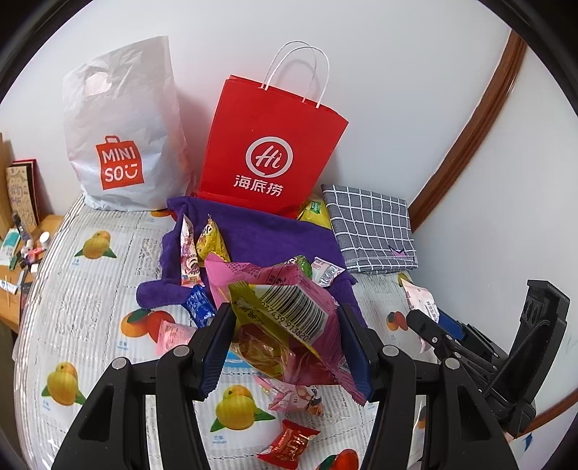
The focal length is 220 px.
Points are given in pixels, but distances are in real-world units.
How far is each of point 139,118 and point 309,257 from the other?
408 millimetres

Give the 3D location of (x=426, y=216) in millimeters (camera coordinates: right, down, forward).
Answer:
(503, -126, 674)

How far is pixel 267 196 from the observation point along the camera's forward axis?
17.26 inches

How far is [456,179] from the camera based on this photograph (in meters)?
0.557

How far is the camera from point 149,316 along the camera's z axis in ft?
0.853

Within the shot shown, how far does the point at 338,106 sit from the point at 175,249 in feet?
1.486

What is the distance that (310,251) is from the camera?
47.6 cm

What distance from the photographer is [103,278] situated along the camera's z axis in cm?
25.7

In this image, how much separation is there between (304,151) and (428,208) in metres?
0.550

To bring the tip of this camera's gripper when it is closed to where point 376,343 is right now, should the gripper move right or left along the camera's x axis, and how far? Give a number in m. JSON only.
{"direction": "right", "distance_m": 0.036}

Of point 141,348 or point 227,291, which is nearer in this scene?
point 227,291

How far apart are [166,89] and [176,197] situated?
20.5 centimetres

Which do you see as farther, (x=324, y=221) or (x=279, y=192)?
(x=324, y=221)

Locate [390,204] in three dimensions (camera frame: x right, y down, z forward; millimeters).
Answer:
(323, -146, 619)

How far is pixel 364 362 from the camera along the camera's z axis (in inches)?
2.67

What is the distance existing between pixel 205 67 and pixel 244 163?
229 millimetres

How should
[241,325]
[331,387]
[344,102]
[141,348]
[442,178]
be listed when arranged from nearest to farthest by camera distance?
[241,325], [141,348], [331,387], [344,102], [442,178]

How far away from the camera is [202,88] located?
33.5 cm

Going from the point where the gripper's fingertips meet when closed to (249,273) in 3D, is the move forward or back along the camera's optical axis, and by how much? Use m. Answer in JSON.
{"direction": "back", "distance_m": 0.025}

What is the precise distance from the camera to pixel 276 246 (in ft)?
1.483

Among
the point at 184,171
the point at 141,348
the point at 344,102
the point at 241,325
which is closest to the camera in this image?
the point at 241,325

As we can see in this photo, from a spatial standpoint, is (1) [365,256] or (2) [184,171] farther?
(1) [365,256]

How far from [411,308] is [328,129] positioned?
320 mm

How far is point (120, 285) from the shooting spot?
26.6 cm

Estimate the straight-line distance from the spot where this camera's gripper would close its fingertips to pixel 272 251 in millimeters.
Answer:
312

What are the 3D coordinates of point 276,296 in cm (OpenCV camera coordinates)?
(-0.4, 1.9, 9.3)

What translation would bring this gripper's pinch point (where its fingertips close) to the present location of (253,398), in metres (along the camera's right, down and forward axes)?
(-0.043, 0.160, 0.116)
